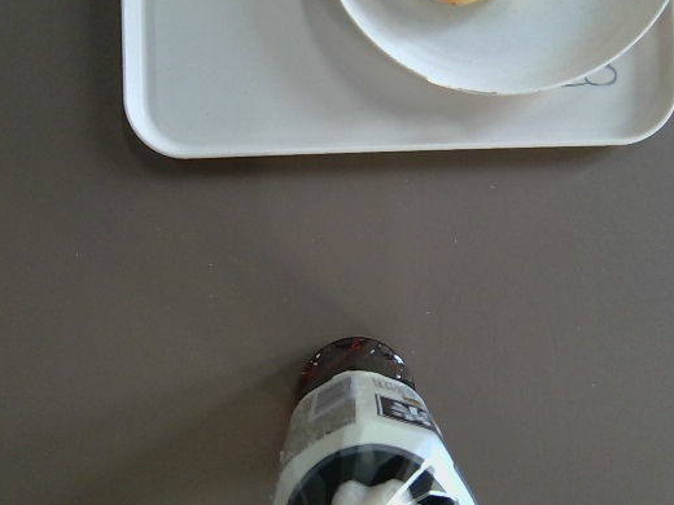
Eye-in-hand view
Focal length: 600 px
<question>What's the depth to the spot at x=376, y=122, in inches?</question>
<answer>13.5 in</answer>
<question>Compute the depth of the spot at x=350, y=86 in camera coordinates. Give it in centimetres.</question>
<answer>34.3 cm</answer>
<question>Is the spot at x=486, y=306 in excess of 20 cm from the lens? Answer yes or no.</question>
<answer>Yes</answer>
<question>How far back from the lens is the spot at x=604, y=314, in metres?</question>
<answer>0.346 m</answer>
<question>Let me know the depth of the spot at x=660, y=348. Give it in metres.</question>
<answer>0.347 m</answer>
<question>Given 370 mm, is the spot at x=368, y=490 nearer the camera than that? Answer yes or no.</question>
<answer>Yes</answer>
